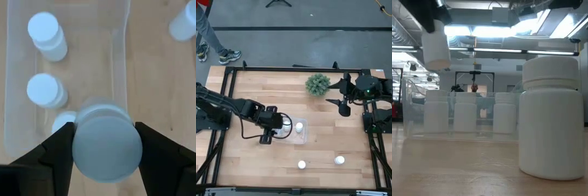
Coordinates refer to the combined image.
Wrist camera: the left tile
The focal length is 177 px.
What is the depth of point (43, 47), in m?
0.225
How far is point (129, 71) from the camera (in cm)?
28.5
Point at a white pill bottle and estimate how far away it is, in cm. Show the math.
Location: (106, 142)
Endpoints: (73, 159), (134, 127)
Size in pixels = √((134 − 73)² + (159 − 127)²) = 69 px
Physical size ≈ 3.7 cm
Depth = focal length × physical size ÷ size in pixels = 177 × 3.7 ÷ 69 = 9.5 cm
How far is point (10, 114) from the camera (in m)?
0.278
